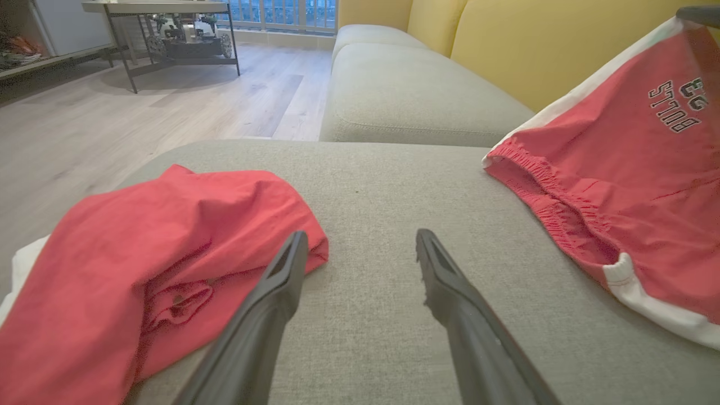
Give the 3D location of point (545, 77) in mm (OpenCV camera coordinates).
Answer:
(486, -301, 696)

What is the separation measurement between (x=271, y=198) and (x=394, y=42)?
156.6 centimetres

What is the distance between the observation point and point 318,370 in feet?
0.51

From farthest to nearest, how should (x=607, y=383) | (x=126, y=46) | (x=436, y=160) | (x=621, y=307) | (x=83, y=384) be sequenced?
(x=126, y=46) → (x=436, y=160) → (x=621, y=307) → (x=607, y=383) → (x=83, y=384)

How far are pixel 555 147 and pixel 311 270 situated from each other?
0.29 meters

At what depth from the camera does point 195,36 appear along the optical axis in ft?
6.80

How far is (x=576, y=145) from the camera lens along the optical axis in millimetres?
291

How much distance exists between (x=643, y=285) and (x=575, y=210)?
0.08 meters

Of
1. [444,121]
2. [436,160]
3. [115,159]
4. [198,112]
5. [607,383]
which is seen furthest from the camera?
[198,112]

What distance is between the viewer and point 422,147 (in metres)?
0.41

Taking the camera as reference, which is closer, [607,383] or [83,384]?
[83,384]

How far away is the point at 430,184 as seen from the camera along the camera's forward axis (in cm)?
31.4

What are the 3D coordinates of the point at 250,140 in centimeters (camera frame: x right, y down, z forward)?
(-15.6, -7.7, 39.8)

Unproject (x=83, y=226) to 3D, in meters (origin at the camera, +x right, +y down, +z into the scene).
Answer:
(-0.178, 0.021, 0.171)

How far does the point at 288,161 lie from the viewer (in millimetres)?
342

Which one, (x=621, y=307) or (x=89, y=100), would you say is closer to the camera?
(x=621, y=307)

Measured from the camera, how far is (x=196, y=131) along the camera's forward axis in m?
1.17

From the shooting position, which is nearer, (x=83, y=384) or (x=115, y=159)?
(x=83, y=384)

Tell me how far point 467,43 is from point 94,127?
1.64 meters

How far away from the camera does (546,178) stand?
11.21 inches

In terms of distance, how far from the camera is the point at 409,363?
0.528 ft

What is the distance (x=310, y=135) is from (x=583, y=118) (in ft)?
3.46

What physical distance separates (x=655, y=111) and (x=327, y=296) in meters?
0.34
